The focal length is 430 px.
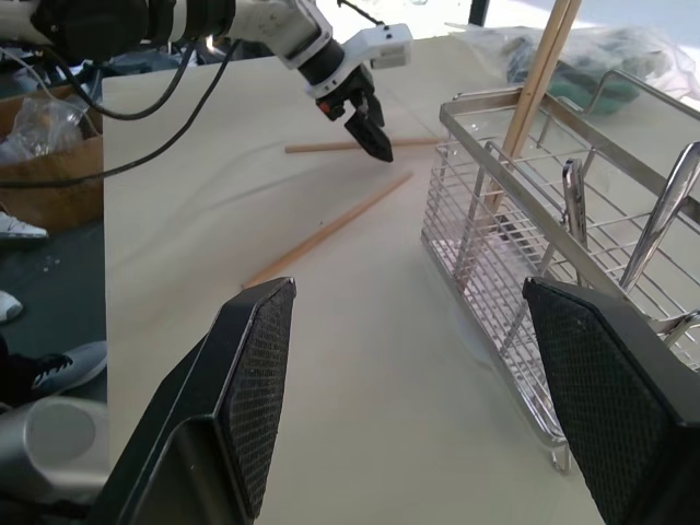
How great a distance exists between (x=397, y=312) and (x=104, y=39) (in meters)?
0.287

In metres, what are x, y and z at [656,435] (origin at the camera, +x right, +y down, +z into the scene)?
(0.042, 0.023, 0.058)

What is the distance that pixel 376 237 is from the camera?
412mm

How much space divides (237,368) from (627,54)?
2.406ft

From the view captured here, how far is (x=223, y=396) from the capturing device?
6.0 cm

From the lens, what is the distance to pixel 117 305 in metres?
0.352

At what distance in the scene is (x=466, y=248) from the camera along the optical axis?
0.327m

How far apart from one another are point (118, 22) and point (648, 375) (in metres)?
0.346

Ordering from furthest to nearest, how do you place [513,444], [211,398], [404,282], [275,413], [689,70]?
[689,70]
[404,282]
[513,444]
[275,413]
[211,398]

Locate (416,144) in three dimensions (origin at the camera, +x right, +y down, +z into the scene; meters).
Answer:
(0.090, -0.148, 0.533)

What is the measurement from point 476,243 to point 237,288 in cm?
19.7

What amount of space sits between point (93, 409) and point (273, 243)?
0.845 ft

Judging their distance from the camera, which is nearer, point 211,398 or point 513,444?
point 211,398

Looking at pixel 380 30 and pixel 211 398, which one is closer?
pixel 211 398

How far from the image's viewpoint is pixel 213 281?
372mm

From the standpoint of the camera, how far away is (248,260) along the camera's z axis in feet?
1.278

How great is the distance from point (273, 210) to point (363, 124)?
13.5 centimetres

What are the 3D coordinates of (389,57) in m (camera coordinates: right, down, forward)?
(0.047, -0.209, 0.433)

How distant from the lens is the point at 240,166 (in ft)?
1.622

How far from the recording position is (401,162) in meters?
0.506

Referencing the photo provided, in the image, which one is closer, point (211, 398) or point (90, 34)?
point (211, 398)

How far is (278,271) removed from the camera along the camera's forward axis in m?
0.378

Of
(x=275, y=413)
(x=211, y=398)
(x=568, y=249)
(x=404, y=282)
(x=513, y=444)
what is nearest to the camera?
(x=211, y=398)
